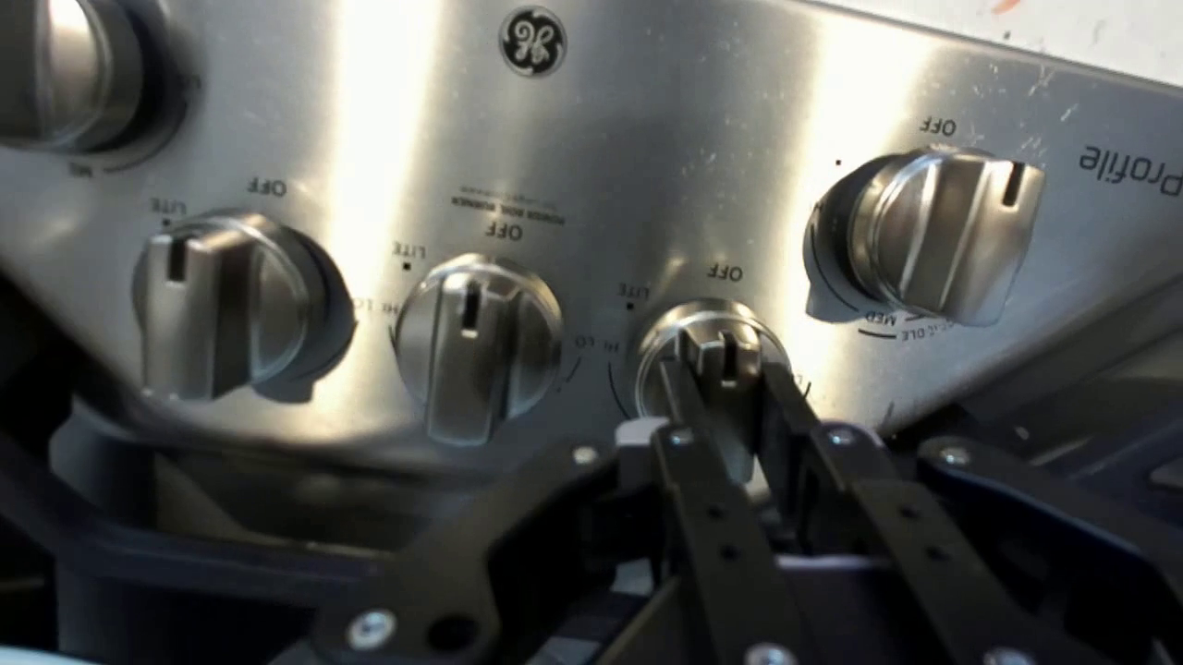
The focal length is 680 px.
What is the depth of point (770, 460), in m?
0.147
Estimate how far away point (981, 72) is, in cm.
17.9
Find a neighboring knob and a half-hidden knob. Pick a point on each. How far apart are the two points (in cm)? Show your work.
Neighboring knob: pixel (943, 220), depth ≈ 15.7 cm
Half-hidden knob: pixel (713, 335), depth ≈ 16.5 cm
Offset in the image plane ≈ 5.8 cm
Depth offset = 16.5 - 15.7 = 0.8 cm
Distance = sqrt(offset in the image plane^2 + depth offset^2) = sqrt(5.8^2 + 0.8^2) = 5.9 cm
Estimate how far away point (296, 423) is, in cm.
19.7
